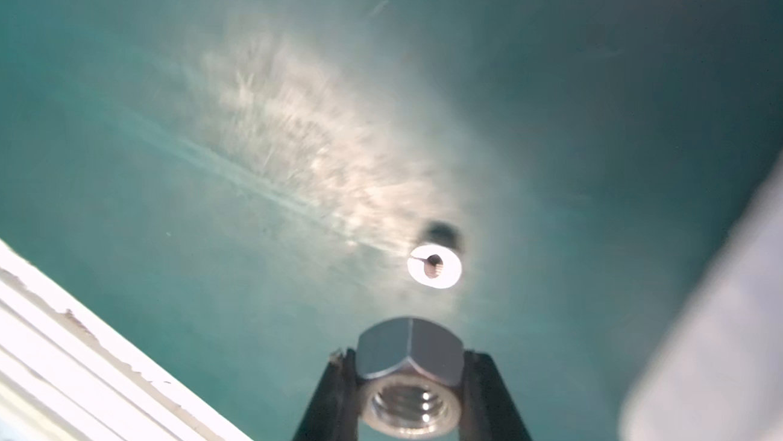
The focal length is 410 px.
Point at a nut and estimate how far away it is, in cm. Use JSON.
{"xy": [411, 356], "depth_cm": 8.5}
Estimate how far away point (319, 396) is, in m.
0.080
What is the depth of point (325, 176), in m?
0.172
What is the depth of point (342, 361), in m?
0.089
